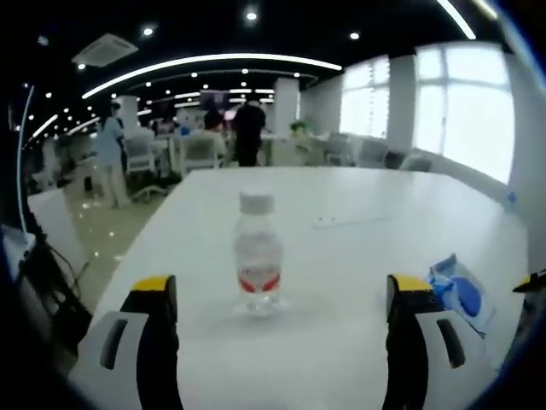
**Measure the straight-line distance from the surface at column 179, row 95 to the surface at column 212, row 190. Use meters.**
5.818 m

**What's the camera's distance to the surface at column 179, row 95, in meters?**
4.397 m

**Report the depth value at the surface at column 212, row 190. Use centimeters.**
63.4 cm

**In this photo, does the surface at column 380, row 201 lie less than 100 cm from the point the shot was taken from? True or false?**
True

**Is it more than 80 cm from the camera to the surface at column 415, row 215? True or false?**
False

